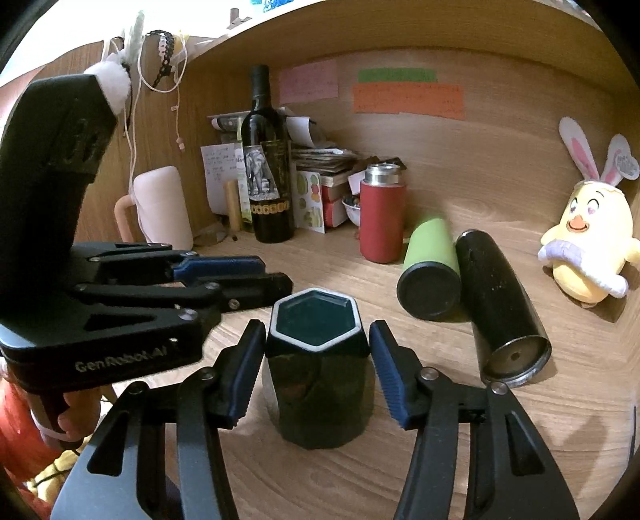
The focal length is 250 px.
[INFO] depth of point (137, 258) (cm): 11
[INFO] depth of point (257, 123) (cm): 32
[INFO] camera range to the dark teal hexagonal cup (cm): 10
